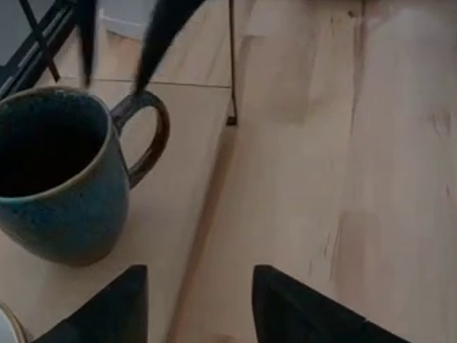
> Along the approach direction, how far is the dark brown mug @ (49, 168) past the fingertips (inches)? Answer in a sentence.
Along where the gripper points, the separation between its tips and the dark brown mug @ (49, 168) is 8.8 inches.
> How far must the arm move sideways so the gripper is aligned with the dark brown mug @ (49, 168) (inches)? Answer in a sentence.
The TCP must translate sideways to align with the dark brown mug @ (49, 168), by 3.9 inches left.
